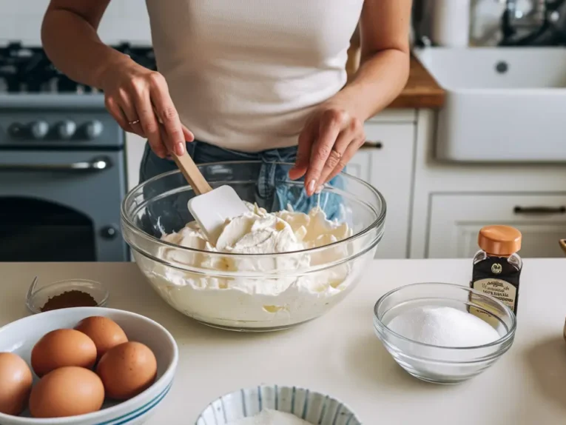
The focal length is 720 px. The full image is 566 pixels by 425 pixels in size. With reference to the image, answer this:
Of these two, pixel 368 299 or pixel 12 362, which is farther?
pixel 368 299

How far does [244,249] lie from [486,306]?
288mm

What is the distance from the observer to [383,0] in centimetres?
110

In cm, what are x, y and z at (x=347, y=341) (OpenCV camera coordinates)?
(8, 15, 84)

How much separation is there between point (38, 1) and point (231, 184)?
1.49 meters

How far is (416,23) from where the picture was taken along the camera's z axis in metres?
2.29

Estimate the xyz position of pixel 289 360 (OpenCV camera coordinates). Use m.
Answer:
(0.01, 0.16, 0.79)

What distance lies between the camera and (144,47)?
2159 millimetres

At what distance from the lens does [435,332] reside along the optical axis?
0.74 m

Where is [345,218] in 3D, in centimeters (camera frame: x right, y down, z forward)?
(9, 1, 104)

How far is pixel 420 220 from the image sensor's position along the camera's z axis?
1925 millimetres

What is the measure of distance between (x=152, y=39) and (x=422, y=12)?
4.35 ft

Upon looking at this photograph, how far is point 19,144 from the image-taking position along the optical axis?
5.96 feet

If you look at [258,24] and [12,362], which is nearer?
[12,362]

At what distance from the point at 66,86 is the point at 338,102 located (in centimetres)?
109

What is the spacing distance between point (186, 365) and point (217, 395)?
0.22ft

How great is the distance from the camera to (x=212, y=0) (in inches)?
40.3

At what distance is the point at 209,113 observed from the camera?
43.5 inches

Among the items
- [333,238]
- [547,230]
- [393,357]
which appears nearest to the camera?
[393,357]

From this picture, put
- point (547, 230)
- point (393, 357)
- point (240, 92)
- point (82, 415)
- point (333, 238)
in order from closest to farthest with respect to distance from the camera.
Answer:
point (82, 415)
point (393, 357)
point (333, 238)
point (240, 92)
point (547, 230)

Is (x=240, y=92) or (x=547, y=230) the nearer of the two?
(x=240, y=92)

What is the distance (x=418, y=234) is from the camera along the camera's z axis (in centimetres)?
194

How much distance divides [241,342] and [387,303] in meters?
0.18
